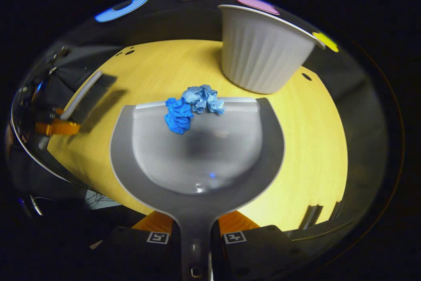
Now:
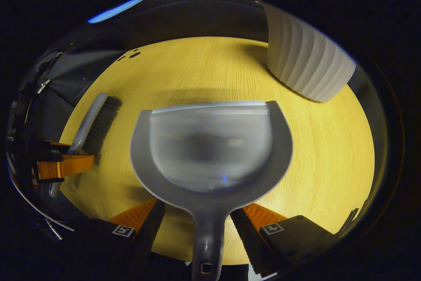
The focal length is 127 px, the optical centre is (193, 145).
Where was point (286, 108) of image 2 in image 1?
hidden
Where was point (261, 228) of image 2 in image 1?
on the gripper
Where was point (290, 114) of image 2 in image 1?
hidden
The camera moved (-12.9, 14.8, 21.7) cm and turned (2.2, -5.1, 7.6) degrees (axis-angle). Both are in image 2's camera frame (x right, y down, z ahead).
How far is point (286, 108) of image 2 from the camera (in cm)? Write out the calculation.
In image 1: hidden, so can't triangulate
Estimated depth ≈ 16.4 cm
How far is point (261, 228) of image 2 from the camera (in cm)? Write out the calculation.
In image 1: it moves with the camera, so can't triangulate
Estimated depth ≈ 6.3 cm
